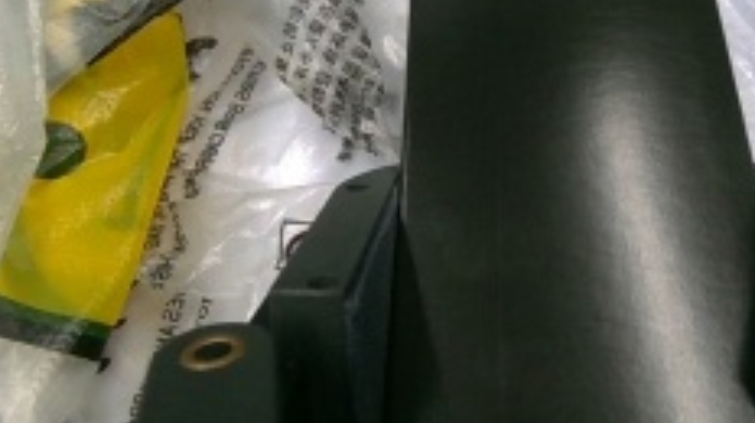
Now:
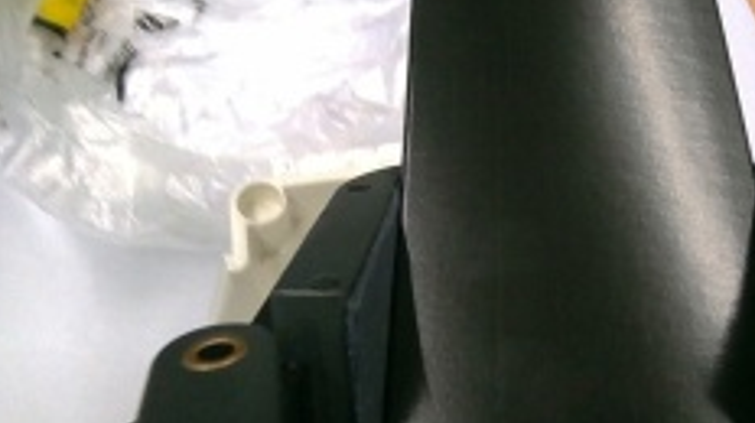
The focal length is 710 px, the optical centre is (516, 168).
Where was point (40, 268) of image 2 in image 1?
out of view
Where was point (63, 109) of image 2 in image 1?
out of view
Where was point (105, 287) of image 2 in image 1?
out of view
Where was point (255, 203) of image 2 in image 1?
out of view
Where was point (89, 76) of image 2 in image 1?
out of view
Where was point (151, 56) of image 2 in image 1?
hidden
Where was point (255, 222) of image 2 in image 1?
out of view
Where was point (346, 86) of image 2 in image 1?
out of view
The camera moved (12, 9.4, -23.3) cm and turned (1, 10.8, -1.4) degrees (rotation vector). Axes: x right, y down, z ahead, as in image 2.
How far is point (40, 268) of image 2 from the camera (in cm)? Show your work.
Same point in image 1: out of view, so can't triangulate
Estimated depth ≈ 30.0 cm
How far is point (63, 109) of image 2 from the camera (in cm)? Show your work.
Same point in image 1: out of view, so can't triangulate
Estimated depth ≈ 29.8 cm
